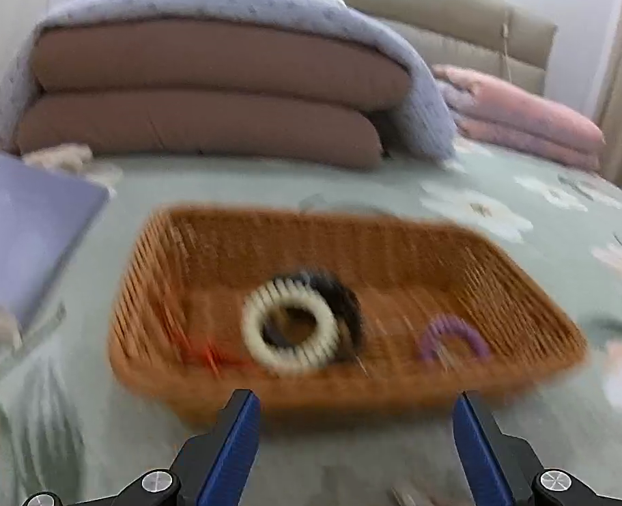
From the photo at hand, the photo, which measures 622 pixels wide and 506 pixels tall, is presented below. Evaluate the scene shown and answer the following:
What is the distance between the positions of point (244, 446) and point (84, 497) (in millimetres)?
138

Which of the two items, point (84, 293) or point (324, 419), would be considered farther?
point (84, 293)

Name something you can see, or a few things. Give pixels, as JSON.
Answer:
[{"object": "cream ring", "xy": [291, 325]}, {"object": "purple hair tie", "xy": [452, 336]}]

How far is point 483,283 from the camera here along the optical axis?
1.114ft

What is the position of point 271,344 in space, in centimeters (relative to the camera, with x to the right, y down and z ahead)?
(-2.3, 5.1, 23.3)

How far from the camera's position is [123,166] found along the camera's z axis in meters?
0.568

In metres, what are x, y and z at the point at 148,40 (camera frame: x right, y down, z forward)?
(-0.246, -0.314, 0.534)

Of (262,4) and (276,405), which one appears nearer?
(276,405)

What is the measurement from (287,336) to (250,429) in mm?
132

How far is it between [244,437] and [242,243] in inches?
9.25

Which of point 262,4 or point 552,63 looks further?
point 552,63

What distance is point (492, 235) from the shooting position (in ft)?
1.773

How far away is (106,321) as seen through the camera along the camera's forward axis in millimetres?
284

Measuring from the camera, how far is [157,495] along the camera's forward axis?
70mm

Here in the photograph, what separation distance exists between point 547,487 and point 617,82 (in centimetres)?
249.1

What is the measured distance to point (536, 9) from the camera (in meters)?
1.702

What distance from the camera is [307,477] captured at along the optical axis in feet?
0.658

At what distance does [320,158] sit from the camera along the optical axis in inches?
26.58
